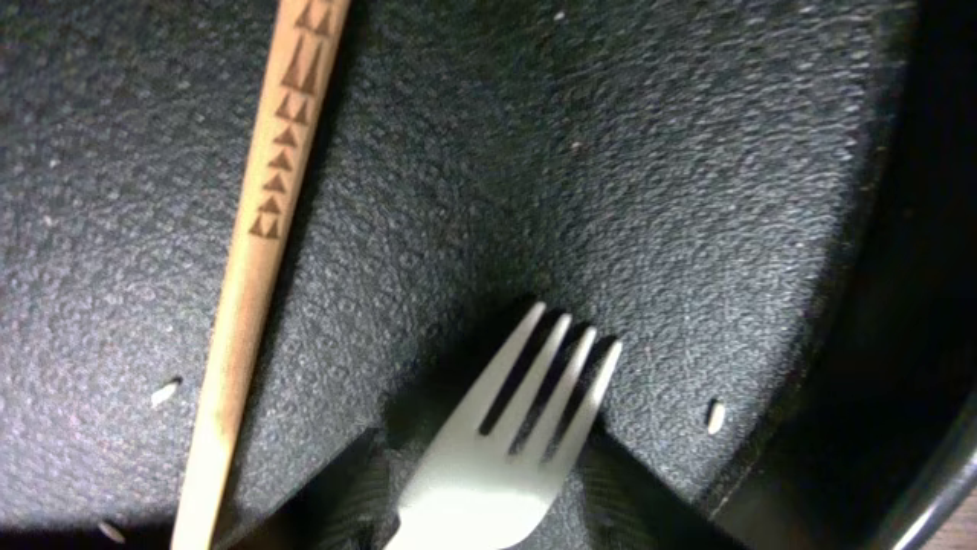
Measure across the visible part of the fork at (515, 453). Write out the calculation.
True span ≈ 2.4 cm
Opposite edges: (450, 416), (563, 480)
Span in pixels = sqrt((563 - 450)^2 + (480 - 416)^2) = 130 px
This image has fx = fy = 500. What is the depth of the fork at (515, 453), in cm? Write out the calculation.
Depth = focal length * true span / span in pixels = 500 * 2.4 / 130 = 9.2 cm
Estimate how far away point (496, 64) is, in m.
0.068
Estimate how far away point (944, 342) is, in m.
0.069
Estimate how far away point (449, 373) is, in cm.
9.2
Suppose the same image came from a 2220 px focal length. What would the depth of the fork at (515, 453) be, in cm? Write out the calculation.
Depth = focal length * true span / span in pixels = 2220 * 2.4 / 130 = 41.0 cm
